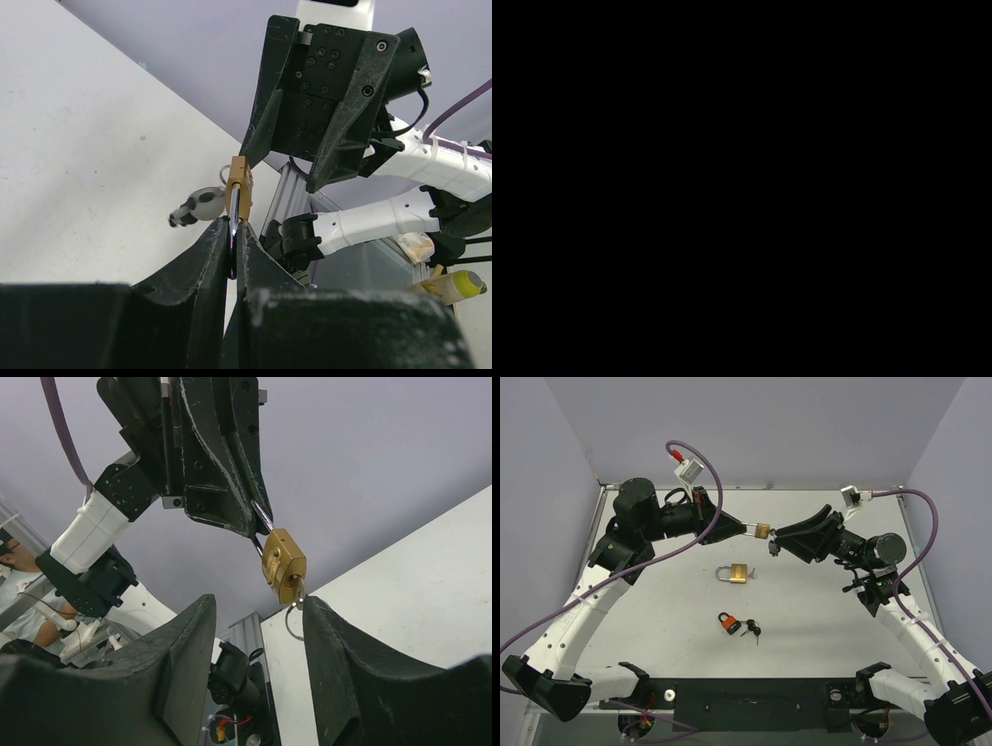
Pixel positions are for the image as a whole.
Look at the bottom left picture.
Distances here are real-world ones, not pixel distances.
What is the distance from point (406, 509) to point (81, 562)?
2.389 ft

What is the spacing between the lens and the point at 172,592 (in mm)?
869

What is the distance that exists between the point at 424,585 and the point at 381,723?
26.44 inches

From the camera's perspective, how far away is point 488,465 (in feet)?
2.551

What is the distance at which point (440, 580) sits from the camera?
625 millimetres

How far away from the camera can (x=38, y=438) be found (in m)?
0.677

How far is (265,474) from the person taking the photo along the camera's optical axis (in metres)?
0.752

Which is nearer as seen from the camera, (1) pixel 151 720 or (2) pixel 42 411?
(1) pixel 151 720

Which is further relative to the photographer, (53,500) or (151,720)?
(53,500)

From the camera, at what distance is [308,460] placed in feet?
2.443

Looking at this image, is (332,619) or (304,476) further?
(304,476)

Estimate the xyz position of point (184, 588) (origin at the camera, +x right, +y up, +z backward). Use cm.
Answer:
(-15.5, -7.0, -86.8)

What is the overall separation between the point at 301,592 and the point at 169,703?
0.342ft

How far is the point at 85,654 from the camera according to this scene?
1.440 metres

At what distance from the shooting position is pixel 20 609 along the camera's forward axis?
97.3cm

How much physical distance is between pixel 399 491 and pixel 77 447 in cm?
72.5

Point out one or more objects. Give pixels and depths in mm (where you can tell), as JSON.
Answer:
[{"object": "key", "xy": [300, 591]}, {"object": "padlock", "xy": [283, 564], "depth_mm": 157}]

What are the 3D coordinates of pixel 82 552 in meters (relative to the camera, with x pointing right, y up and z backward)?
(-0.224, 0.012, -0.470)
